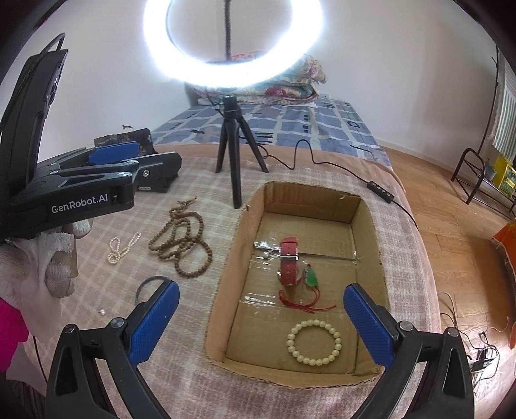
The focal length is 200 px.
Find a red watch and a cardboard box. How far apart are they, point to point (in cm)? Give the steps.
Red watch: at (289, 256), depth ≈ 21.2 cm
Cardboard box: at (250, 325), depth ≈ 21.1 cm
Offset in the image plane ≈ 9.3 cm
Depth offset = 21.2 − 21.1 = 0.1 cm
Total distance = √(offset in the image plane² + depth offset²) = √(9.3² + 0.1²) = 9.3 cm
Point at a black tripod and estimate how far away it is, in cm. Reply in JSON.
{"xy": [233, 120], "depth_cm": 30.7}
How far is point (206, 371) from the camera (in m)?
0.176
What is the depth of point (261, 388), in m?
0.163
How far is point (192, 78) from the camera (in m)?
0.238
